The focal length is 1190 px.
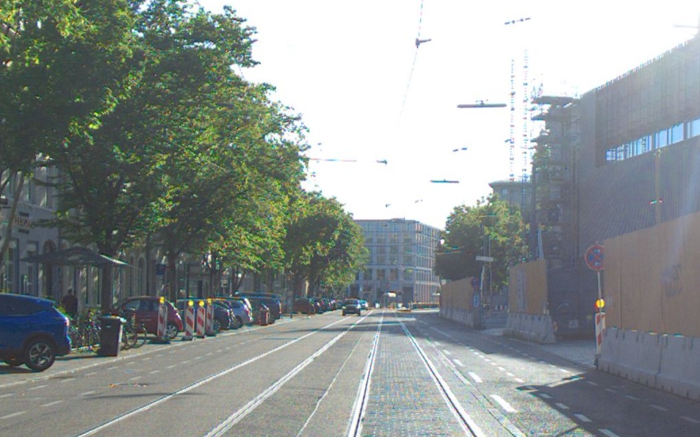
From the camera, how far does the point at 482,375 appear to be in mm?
24962

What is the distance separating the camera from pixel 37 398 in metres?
19.2

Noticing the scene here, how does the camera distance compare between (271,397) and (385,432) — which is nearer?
(385,432)

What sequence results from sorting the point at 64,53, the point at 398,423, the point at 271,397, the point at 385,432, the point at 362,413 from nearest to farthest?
the point at 385,432 < the point at 398,423 < the point at 362,413 < the point at 271,397 < the point at 64,53

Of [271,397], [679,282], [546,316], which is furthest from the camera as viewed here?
[546,316]

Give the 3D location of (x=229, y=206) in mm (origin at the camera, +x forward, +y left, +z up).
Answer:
(52597, 5244, 499)

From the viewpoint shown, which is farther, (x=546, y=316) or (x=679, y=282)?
(x=546, y=316)

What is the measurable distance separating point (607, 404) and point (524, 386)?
3.36m

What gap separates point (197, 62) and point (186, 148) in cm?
356

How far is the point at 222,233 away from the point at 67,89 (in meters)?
23.5

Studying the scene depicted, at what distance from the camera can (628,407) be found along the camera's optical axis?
57.4ft

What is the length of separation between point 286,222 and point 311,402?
59.0m

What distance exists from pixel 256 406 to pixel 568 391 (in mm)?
6632

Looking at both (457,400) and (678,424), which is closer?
(678,424)

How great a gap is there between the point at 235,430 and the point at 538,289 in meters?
33.0

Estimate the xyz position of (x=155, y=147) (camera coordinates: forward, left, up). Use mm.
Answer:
(39948, 6411, 2197)

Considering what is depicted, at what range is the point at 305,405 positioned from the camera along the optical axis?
17.1 m

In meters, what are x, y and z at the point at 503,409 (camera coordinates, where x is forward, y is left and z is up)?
(17.11, -2.24, -2.65)

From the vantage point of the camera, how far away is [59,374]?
26214 mm

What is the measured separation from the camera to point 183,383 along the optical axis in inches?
855

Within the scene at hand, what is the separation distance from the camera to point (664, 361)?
873 inches

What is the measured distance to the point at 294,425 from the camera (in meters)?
14.4

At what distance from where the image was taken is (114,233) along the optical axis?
41047 mm
